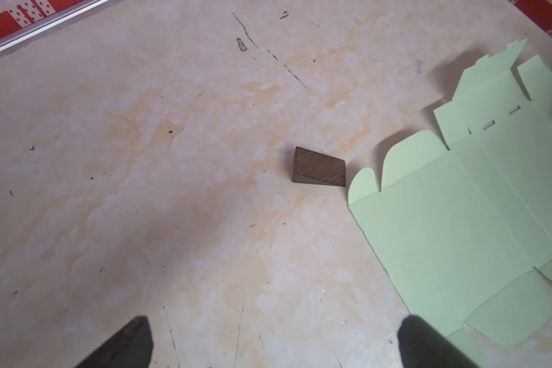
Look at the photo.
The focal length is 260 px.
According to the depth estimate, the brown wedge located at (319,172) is 10.8 inches from the camera.
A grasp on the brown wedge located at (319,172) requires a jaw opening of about 1.3 inches.
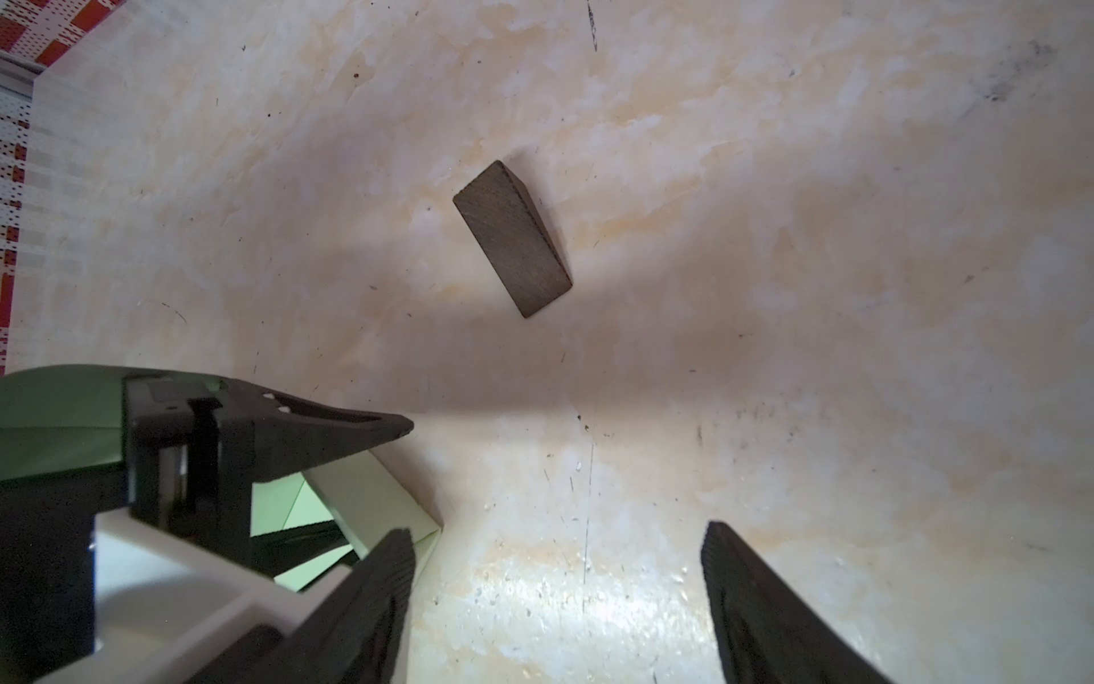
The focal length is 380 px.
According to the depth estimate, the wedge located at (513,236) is 7.2 inches from the camera.
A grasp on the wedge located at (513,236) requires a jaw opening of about 1.2 inches.
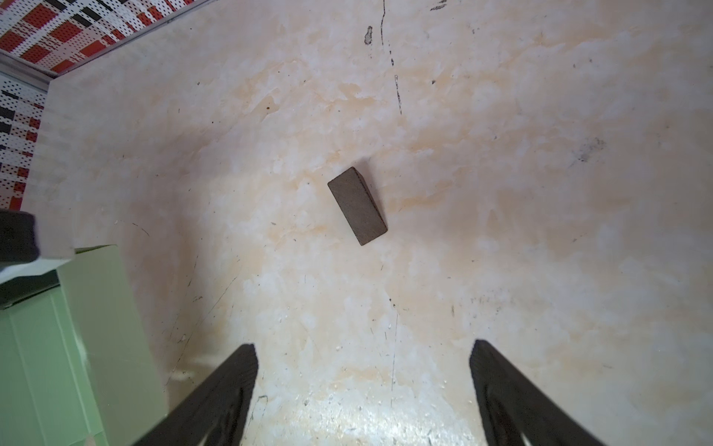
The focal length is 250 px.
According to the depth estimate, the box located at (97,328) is 8.0 inches from the camera.
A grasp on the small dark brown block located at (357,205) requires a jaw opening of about 1.2 inches.
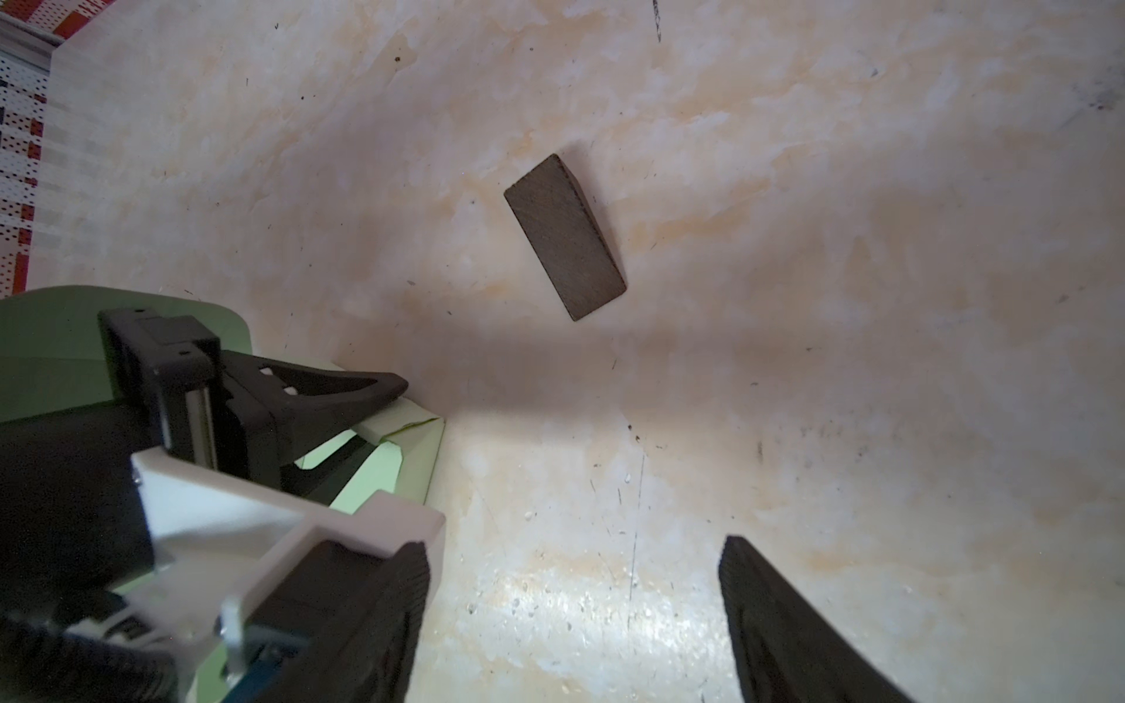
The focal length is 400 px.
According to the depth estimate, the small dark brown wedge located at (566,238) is 7.0 inches from the camera.
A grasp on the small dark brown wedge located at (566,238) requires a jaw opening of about 1.2 inches.
